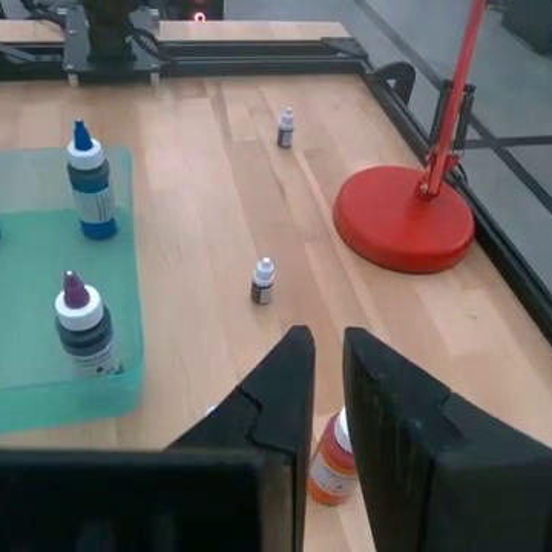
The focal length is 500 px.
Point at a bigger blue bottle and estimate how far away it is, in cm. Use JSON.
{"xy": [88, 167], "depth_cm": 42.0}
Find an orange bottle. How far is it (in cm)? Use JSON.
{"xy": [333, 477], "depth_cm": 31.2}
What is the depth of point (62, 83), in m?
0.660
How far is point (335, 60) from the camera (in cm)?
76.1
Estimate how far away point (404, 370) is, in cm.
8.2
